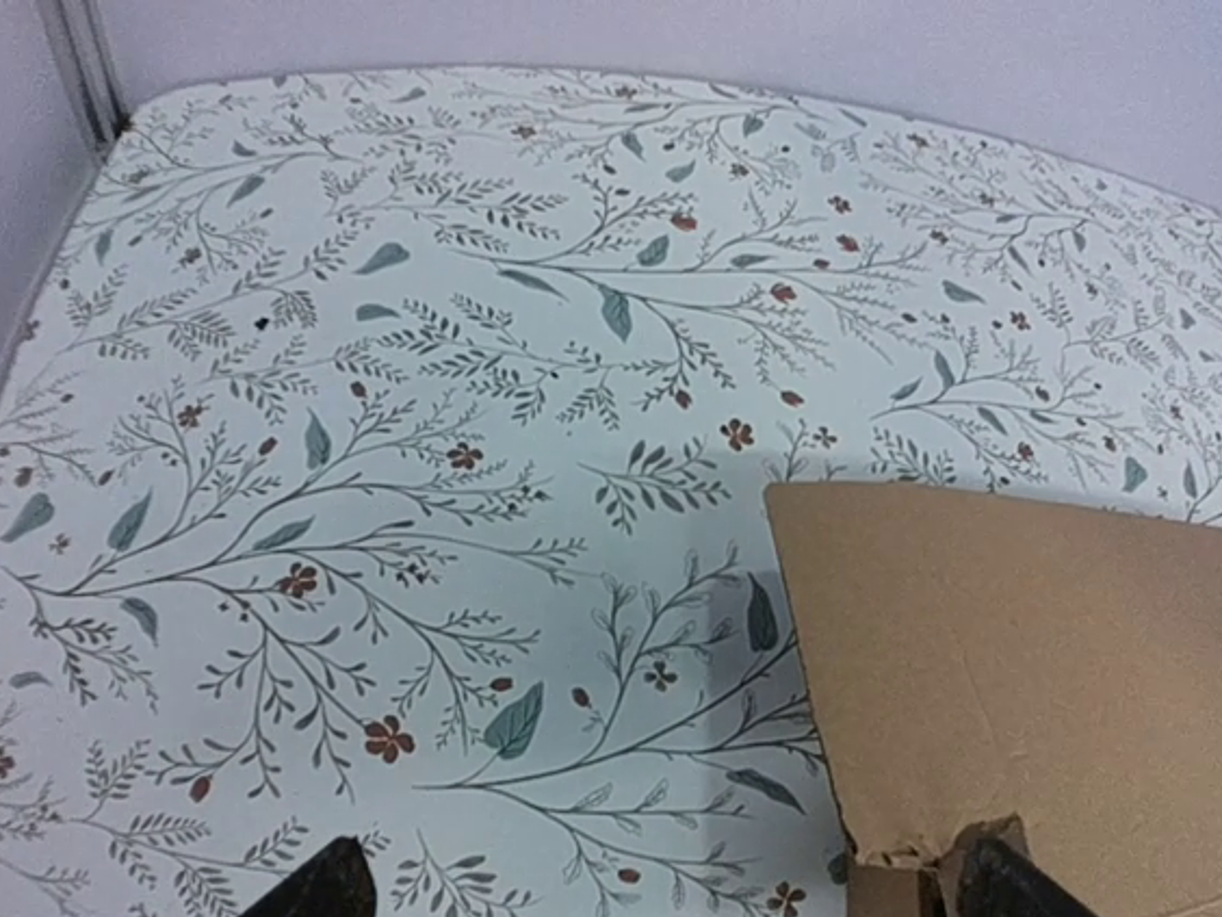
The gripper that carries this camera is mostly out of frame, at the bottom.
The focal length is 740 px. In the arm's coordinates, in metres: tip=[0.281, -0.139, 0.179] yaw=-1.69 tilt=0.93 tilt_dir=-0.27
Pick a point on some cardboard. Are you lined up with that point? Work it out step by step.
Cardboard: at (1132, 683)
Where the gripper would land, going straight down: (569, 876)
Gap right in the picture ≈ 0.189 m
Gap up in the picture ≈ 0.053 m
Picture right, in the arm's axes = (cos(yaw), sin(yaw)) = (cos(-1.69), sin(-1.69)) = (-0.119, -0.993)
Picture up, in the arm's axes = (-sin(yaw), cos(yaw)) = (0.993, -0.119)
Move = gap right × picture right + gap up × picture up = 0.189 × (-0.119, -0.993) + 0.053 × (0.993, -0.119) = (0.030, -0.194) m
Target = tip + move = (0.281, -0.139) + (0.030, -0.194) = (0.311, -0.333) m
Length of the move = √(0.030² + (-0.194)²) = 0.196 m
Lined up (within 0.02 m)? 0.196 ≥ 0.02, so no
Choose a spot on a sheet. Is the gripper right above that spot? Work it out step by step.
Sheet: at (419, 378)
Where the gripper would land, going straight down: (569, 876)
Gap right in the picture ≈ -0.082 m
Gap up in the picture ≈ 0.213 m
Picture right, in the arm's axes = (cos(yaw), sin(yaw)) = (cos(-1.69), sin(-1.69)) = (-0.119, -0.993)
Picture up, in the arm's axes = (-sin(yaw), cos(yaw)) = (0.993, -0.119)
Move = gap right × picture right + gap up × picture up = -0.082 × (-0.119, -0.993) + 0.213 × (0.993, -0.119) = (0.221, 0.056) m
Target = tip + move = (0.281, -0.139) + (0.221, 0.056) = (0.502, -0.083) m
Length of the move = √(0.221² + 0.056²) = 0.228 m
Lined up (within 0.02 m)? 0.228 ≥ 0.02, so no
